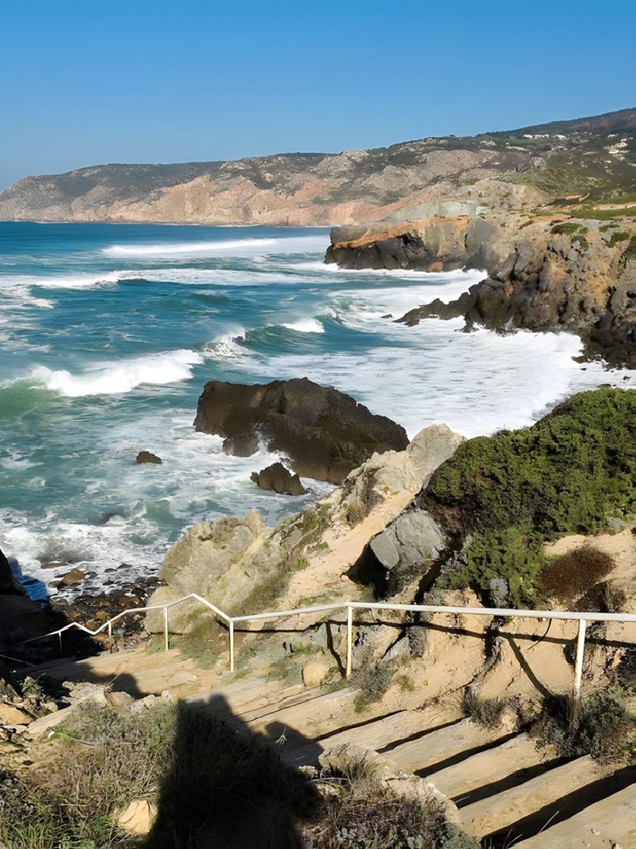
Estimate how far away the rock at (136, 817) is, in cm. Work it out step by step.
Edges: (115, 817), (156, 817)
Real span ≈ 24.5 cm
Span in the image = 156 - 115 = 41 px
Focal length ≈ 750 px
Distance = focal length * real span / span in the image = 750 * 24.5 / 41 = 448.2 cm
